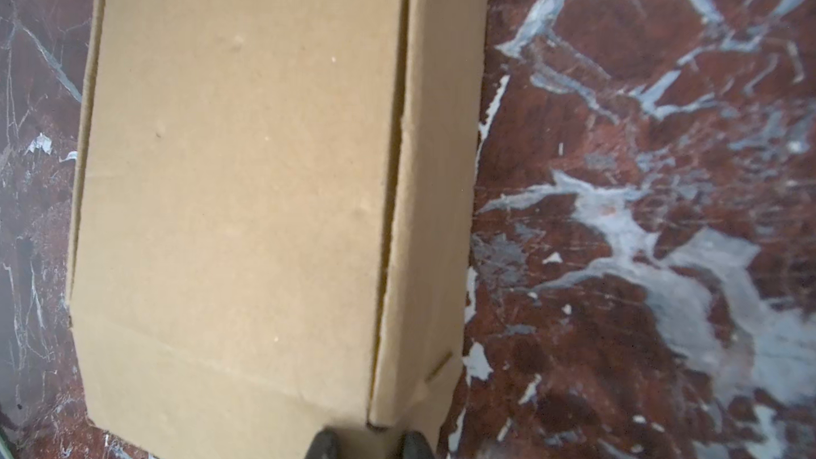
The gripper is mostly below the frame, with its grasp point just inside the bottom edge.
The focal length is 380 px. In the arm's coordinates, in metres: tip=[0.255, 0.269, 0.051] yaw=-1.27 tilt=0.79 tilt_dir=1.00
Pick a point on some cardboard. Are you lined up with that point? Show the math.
Cardboard: at (273, 199)
Where the gripper would land if it went straight down: (359, 448)
Gap right in the image: about -0.021 m
Gap up in the image: about 0.059 m
Image right, in the arm's axes = (cos(yaw), sin(yaw)) = (cos(-1.27), sin(-1.27)) = (0.296, -0.955)
Image up, in the arm's axes = (-sin(yaw), cos(yaw)) = (0.955, 0.296)
Move = gap right * image right + gap up * image up = -0.021 * (0.296, -0.955) + 0.059 * (0.955, 0.296) = (0.050, 0.038) m
Goal = tip + move = (0.255, 0.269) + (0.050, 0.038) = (0.305, 0.307) m
Length of the move = sqrt(0.050^2 + 0.038^2) = 0.063 m
Lined up (within 0.02 m)? 0.063 >= 0.02, so no
